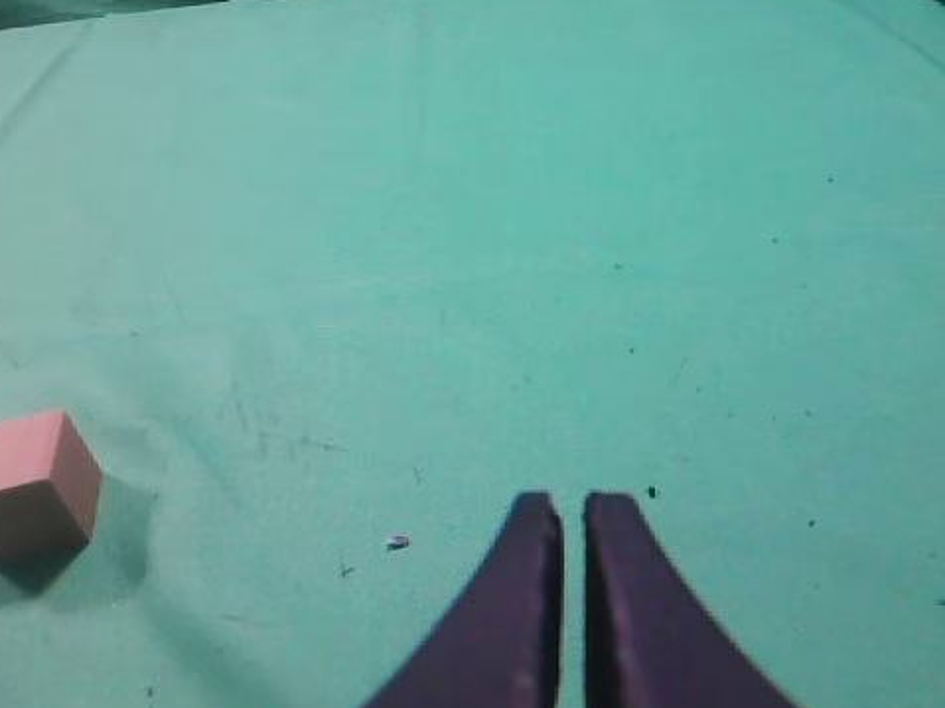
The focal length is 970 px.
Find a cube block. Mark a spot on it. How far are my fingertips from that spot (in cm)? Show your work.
Where the fingertips would meet: at (565, 492), depth ≈ 12.1 cm
Cube block: at (24, 492), depth ≈ 28.9 cm
Ahead = object depth - fingertip depth = 28.9 - 12.1 = 16.8 cm
Right of the fingertips ≈ -16.2 cm
Down from the fingertips ≈ 3.5 cm
Distance = sqrt(ahead^2 + right^2 + down^2) = sqrt(16.8^2 + (-16.2)^2 + 3.5^2) = 23.6 cm
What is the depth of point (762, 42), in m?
0.53
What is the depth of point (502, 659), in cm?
7.9
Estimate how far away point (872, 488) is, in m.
0.29
